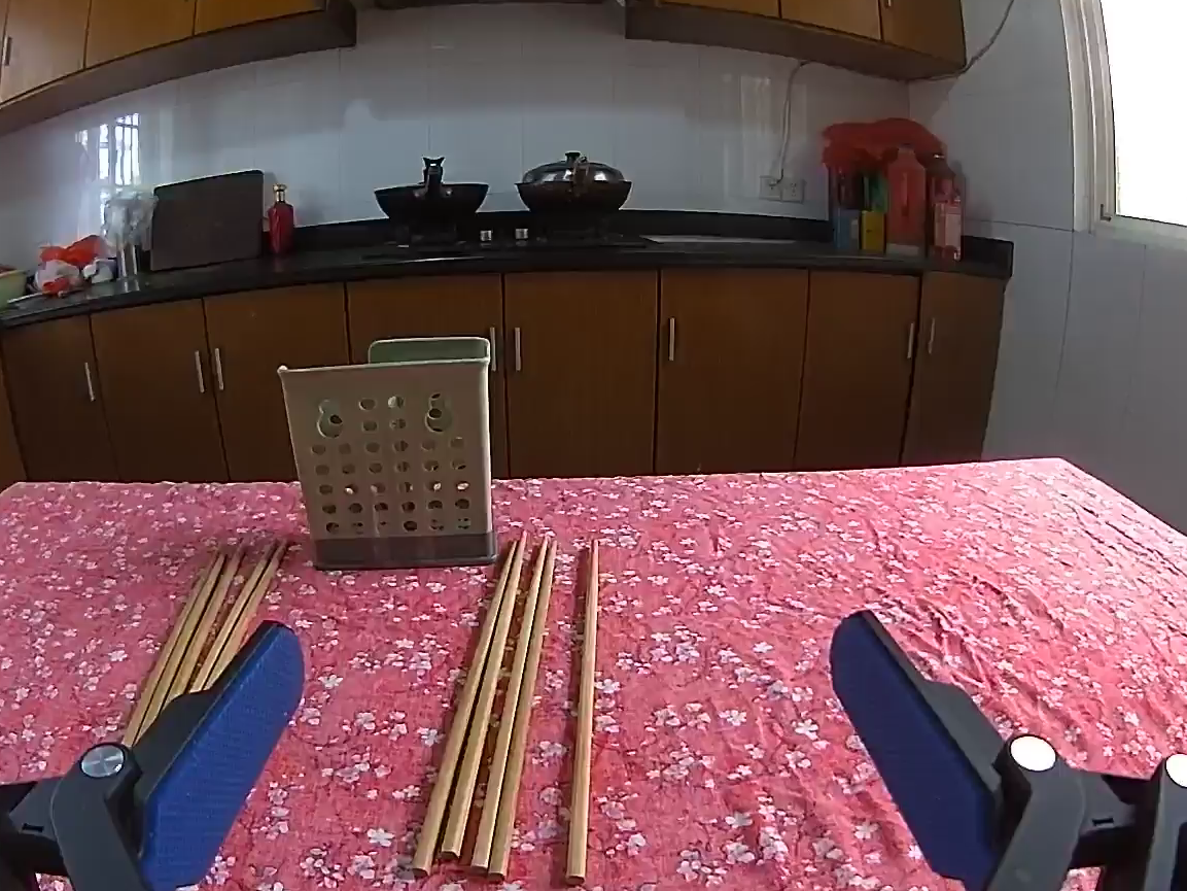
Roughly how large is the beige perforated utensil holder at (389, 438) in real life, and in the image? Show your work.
Physical size ≈ 15.6 cm
Edge pixels: (383, 341), (393, 566)
Size in pixels = √((393 - 383)² + (566 - 341)²) = 225 px
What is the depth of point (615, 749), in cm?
27.0
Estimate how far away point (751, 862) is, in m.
0.20
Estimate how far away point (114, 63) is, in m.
1.29
